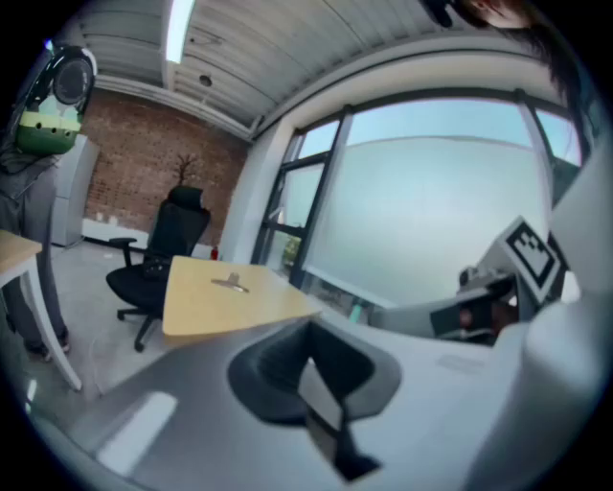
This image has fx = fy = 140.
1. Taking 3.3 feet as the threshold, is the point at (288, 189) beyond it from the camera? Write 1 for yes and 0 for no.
1
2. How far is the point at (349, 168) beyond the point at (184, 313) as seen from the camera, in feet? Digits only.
3.0
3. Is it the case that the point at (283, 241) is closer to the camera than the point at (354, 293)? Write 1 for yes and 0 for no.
0
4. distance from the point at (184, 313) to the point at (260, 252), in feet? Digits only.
5.7
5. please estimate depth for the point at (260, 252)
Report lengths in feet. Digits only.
6.6
